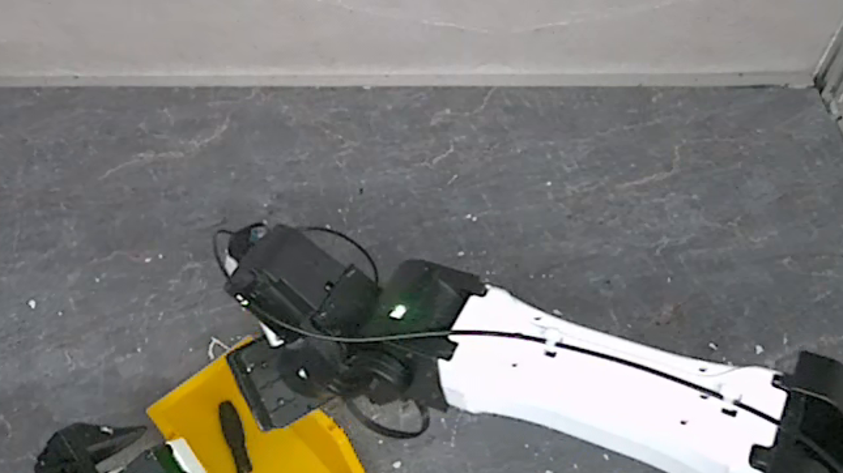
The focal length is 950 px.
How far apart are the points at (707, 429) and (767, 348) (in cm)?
57.5
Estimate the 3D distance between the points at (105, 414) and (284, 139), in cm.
40.2
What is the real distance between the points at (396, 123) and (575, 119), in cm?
22.7
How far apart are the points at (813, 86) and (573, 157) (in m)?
0.373
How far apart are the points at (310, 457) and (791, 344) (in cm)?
51.8
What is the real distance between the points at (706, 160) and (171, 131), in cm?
65.8
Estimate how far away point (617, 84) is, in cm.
125.5
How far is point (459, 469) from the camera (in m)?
0.909
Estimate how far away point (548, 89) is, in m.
1.236
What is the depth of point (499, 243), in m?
1.079
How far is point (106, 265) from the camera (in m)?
1.062
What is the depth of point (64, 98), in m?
1.225
